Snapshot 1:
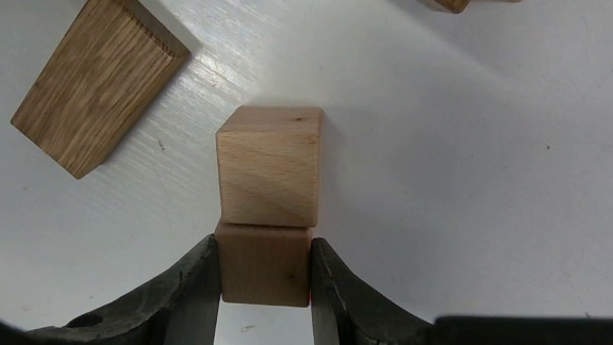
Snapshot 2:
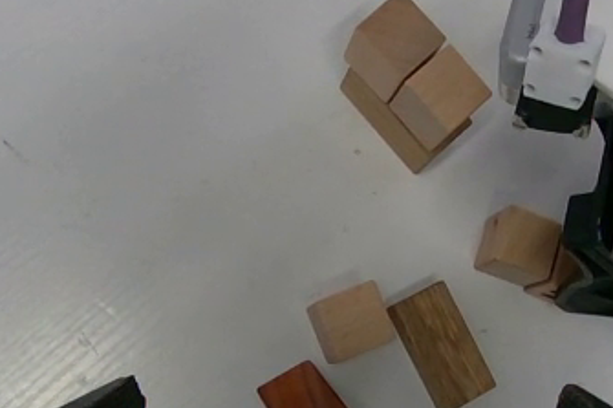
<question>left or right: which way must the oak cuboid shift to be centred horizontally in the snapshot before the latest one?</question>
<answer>right</answer>
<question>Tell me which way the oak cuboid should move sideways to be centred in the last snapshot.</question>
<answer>left</answer>
